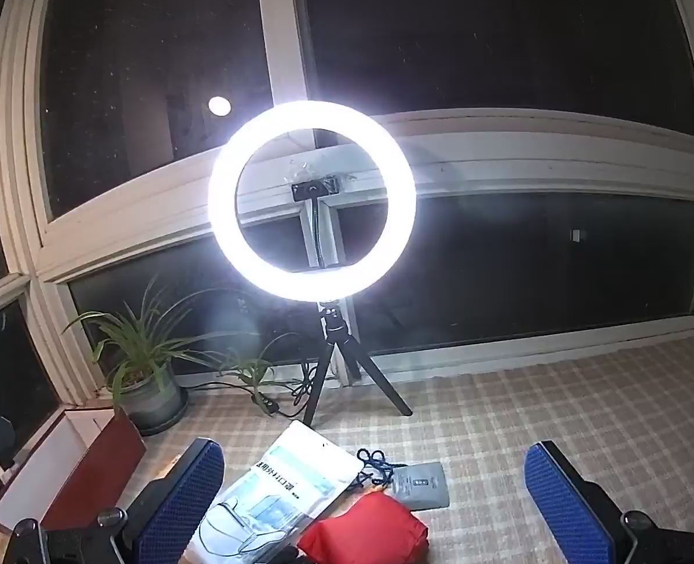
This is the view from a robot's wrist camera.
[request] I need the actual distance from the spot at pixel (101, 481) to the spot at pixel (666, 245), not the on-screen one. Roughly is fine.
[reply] It's about 1.15 meters.
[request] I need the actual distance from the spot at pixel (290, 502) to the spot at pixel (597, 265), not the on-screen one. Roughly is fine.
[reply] It's about 0.67 meters.
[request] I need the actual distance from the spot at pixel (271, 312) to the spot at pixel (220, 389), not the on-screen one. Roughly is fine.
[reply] It's about 0.21 meters.
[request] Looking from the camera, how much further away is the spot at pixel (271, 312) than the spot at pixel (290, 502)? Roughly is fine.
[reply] Around 0.30 meters, I think.
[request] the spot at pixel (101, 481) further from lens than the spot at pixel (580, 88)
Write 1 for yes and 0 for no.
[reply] 0
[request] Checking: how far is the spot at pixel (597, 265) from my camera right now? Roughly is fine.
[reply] Roughly 0.58 meters from the viewpoint.
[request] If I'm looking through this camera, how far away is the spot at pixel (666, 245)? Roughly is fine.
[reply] About 0.54 meters from the camera.
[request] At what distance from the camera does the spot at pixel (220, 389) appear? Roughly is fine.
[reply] Close to 0.70 meters.
